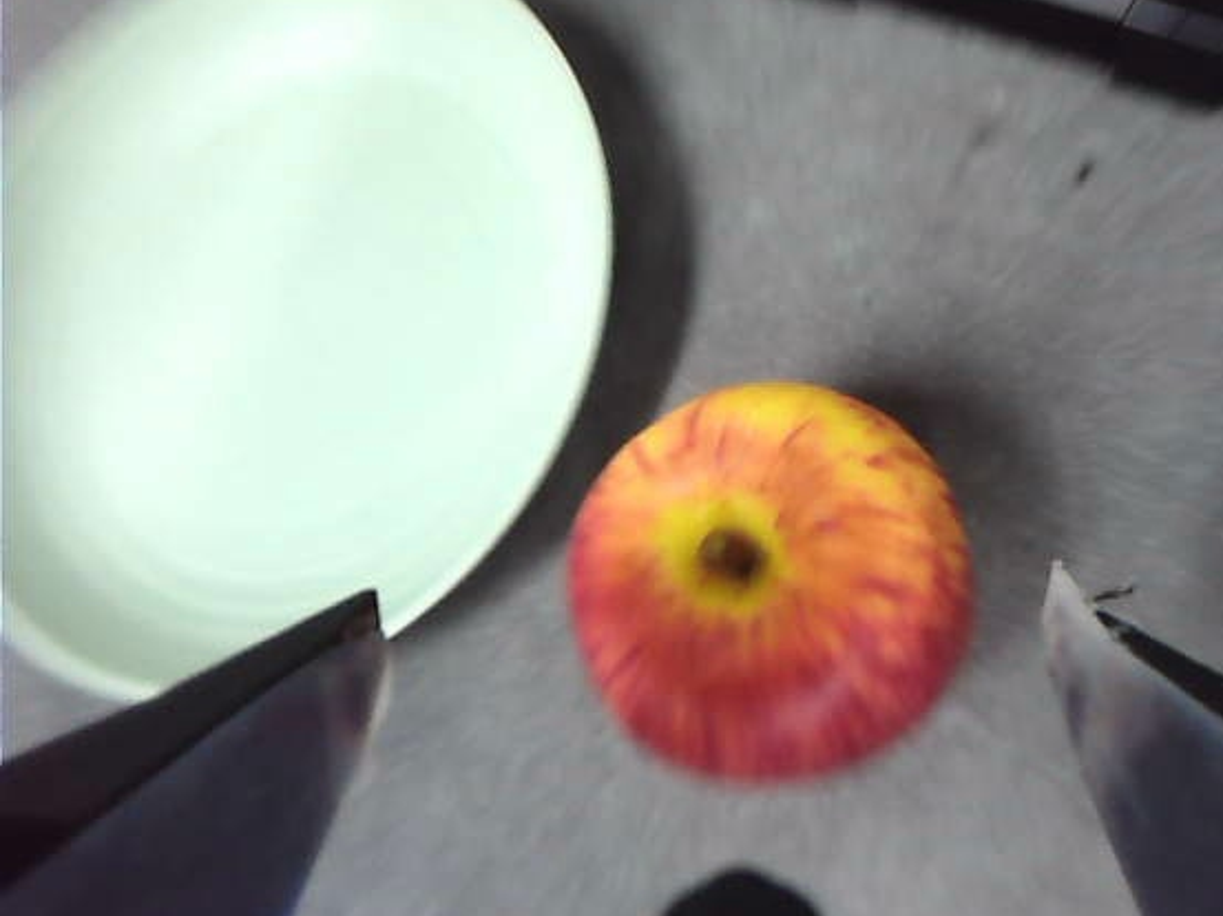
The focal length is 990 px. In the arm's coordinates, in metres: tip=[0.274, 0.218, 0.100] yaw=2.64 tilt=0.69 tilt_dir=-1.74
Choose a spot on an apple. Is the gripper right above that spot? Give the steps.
Apple: pixel (770, 574)
Spot straight below the gripper: (768, 634)
Offset right in the image ≈ 0.000 m
Offset up in the image ≈ 0.009 m
Image right, in the arm's axes = (cos(yaw), sin(yaw)) = (cos(2.64), sin(2.64)) = (-0.877, 0.481)
Image up, in the arm's axes = (-sin(yaw), cos(yaw)) = (-0.481, -0.877)
Move = offset right × image right + offset up × image up = 0.000 × (-0.877, 0.481) + 0.009 × (-0.481, -0.877) = (-0.004, -0.008) m
Target = tip + move = (0.274, 0.218) + (-0.004, -0.008) = (0.270, 0.210) m
Length of the move = √((-0.004)² + (-0.008)²) = 0.009 m
Lined up (within 0.02 m)? 0.009 < 0.02, so yes
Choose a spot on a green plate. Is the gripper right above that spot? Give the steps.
Green plate: pixel (266, 275)
Spot straight below the gripper: (768, 634)
Offset right in the image ≈ -0.149 m
Offset up in the image ≈ 0.100 m
Image right, in the arm's axes = (cos(yaw), sin(yaw)) = (cos(2.64), sin(2.64)) = (-0.877, 0.481)
Image up, in the arm's axes = (-sin(yaw), cos(yaw)) = (-0.481, -0.877)
Move = offset right × image right + offset up × image up = -0.149 × (-0.877, 0.481) + 0.100 × (-0.481, -0.877) = (0.083, -0.159) m
Target = tip + move = (0.274, 0.218) + (0.083, -0.159) = (0.357, 0.059) m
Length of the move = √(0.083² + (-0.159)²) = 0.179 m
Lined up (within 0.02 m)? 0.179 ≥ 0.02, so no
